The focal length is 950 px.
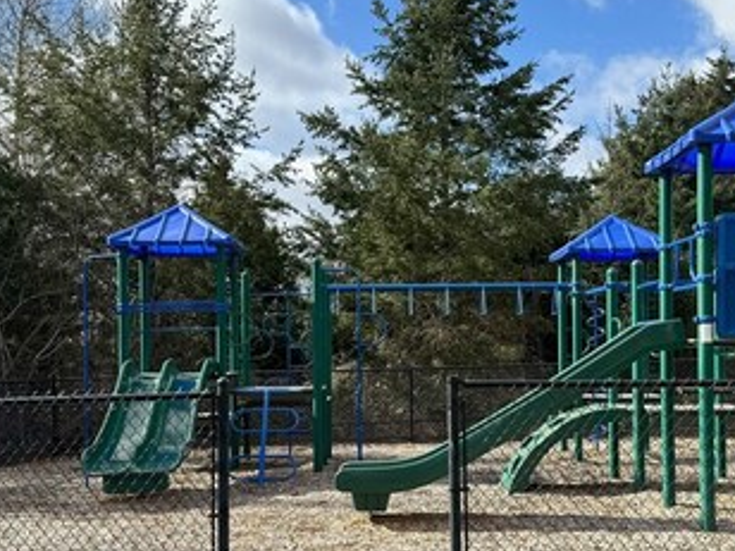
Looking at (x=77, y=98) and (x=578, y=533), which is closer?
(x=578, y=533)

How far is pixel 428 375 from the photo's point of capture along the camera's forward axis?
19020 mm

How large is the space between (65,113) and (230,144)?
12.4ft

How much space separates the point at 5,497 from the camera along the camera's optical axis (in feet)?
32.7

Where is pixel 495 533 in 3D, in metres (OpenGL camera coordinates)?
(1.04, -2.10, -7.60)

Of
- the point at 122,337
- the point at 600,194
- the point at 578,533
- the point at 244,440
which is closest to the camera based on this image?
the point at 578,533

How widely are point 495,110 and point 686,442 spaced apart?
33.6 ft

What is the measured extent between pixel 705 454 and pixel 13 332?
14.9m

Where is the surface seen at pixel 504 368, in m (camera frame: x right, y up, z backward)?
(2.67, -1.82, -18.34)

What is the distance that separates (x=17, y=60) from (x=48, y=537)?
1868cm

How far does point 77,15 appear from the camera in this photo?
2431 cm

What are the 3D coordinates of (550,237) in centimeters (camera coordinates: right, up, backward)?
(425, 87, -2209)

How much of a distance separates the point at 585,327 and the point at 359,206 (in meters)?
6.03

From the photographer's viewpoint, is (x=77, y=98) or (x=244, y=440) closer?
(x=244, y=440)

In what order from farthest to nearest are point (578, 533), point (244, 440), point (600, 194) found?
point (600, 194) > point (244, 440) > point (578, 533)

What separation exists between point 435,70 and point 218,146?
212 inches

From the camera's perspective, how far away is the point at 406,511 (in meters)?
8.82

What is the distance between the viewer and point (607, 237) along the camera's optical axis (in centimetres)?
1329

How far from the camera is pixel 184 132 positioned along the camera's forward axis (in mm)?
22319

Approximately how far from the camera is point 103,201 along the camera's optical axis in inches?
820

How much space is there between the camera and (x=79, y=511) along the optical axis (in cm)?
911

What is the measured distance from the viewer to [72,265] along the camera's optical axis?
65.0ft
